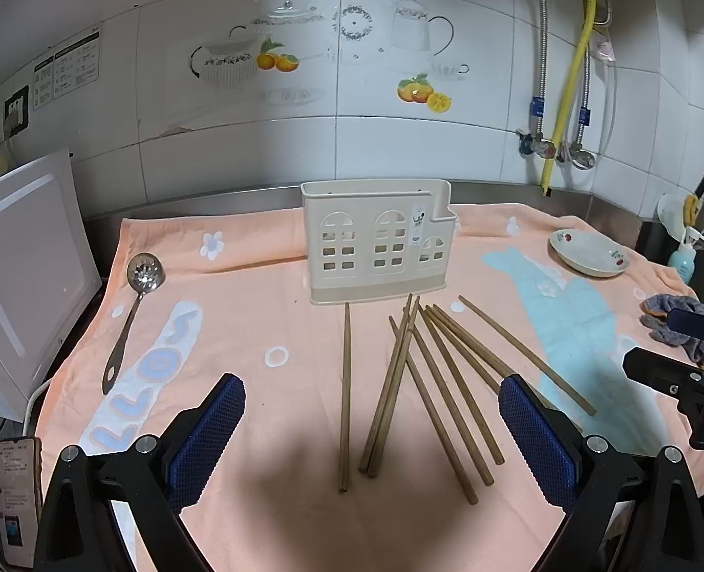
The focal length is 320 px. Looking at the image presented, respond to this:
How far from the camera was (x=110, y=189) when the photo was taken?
40.7 centimetres

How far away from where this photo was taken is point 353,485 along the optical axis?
200 mm

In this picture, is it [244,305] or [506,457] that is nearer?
[506,457]

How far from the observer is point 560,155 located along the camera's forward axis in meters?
0.542

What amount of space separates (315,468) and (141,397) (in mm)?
196

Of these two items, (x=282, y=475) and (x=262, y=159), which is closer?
(x=282, y=475)

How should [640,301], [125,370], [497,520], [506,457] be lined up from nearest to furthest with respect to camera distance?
[497,520]
[506,457]
[125,370]
[640,301]

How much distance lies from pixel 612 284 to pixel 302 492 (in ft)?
1.937

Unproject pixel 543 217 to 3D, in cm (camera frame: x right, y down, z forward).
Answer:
(40.2, -14.7, 56.7)

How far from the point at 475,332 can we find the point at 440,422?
143mm

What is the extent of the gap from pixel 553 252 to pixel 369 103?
0.446 meters

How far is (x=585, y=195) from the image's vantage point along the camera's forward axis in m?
0.593

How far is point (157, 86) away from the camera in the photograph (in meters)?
0.347

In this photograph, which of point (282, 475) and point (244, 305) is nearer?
point (282, 475)

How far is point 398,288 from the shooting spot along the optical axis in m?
0.410

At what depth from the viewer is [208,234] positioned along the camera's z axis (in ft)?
1.509

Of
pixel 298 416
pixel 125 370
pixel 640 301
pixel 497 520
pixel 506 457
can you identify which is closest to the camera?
pixel 497 520

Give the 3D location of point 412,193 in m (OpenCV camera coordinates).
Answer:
(0.068, -0.105, 0.340)

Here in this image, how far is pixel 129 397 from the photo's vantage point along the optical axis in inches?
9.97

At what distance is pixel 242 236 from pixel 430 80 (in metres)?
0.402

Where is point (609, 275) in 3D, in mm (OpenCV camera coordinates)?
(472, -22, 438)

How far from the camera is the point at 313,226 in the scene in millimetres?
346

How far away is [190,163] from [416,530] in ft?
1.775
